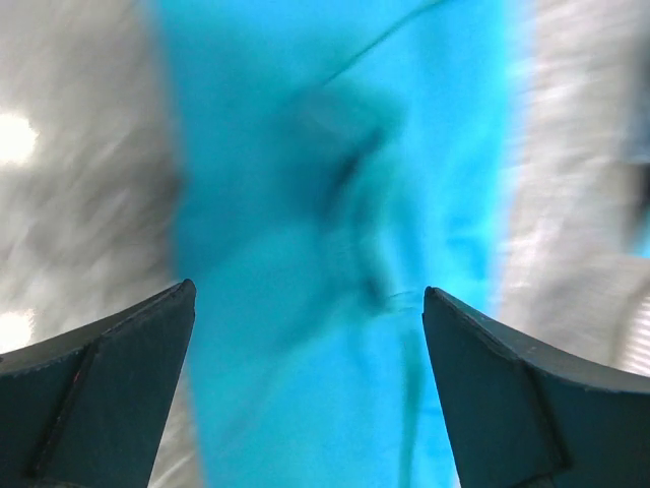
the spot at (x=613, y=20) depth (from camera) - 32.0 cm
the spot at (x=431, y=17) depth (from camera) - 22.7 cm
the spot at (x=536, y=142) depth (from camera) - 30.8 cm
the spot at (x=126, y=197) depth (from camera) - 17.0 cm
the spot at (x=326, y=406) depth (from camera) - 25.9 cm
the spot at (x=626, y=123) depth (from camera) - 37.0 cm
